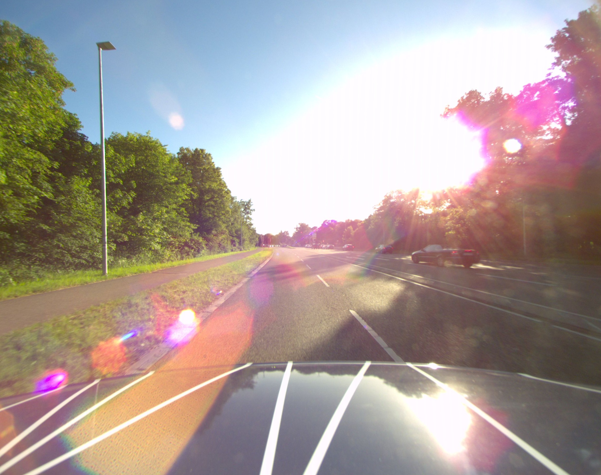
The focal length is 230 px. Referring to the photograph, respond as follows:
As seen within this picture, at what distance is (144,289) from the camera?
851cm

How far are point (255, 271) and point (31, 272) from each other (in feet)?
31.0

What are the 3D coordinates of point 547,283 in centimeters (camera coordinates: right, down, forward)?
(909, 170, 891)

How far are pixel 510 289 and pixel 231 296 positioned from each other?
9075 mm

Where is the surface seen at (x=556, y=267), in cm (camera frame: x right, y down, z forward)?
(1559, 186, 1477)

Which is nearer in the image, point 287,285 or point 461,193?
point 287,285

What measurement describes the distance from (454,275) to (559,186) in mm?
9966

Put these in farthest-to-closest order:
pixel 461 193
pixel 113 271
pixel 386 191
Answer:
pixel 386 191 → pixel 461 193 → pixel 113 271

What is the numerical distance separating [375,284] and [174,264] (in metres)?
14.1

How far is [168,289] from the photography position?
28.4ft

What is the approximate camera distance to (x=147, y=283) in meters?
9.74

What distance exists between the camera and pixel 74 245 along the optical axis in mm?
9181

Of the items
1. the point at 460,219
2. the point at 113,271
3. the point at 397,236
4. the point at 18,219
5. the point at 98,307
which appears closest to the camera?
the point at 98,307

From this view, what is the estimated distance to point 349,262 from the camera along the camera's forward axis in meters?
18.5

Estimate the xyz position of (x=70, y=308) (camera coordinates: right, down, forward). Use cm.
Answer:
(-626, 192, 591)

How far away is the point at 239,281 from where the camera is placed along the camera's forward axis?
10.2 meters

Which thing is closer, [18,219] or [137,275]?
[18,219]

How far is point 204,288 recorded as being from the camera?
870cm

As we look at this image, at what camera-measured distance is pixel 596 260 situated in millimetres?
18154

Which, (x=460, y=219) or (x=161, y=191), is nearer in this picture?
(x=161, y=191)

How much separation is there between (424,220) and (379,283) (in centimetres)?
5101

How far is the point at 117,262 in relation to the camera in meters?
12.0

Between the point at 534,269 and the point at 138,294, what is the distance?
776 inches
